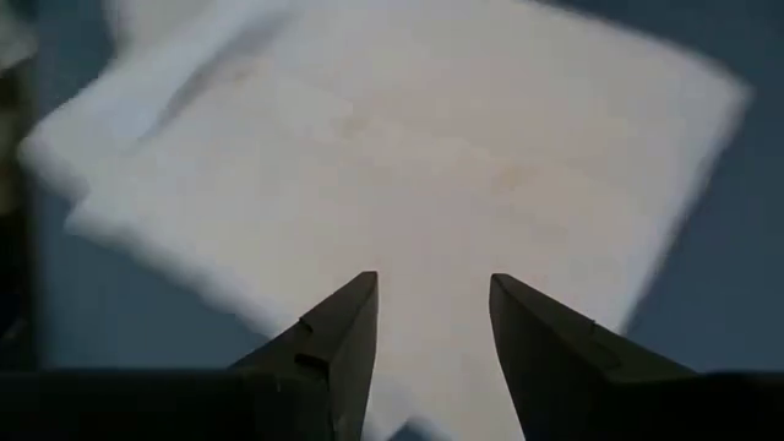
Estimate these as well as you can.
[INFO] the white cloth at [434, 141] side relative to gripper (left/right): right
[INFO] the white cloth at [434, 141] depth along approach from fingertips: 16.4 cm
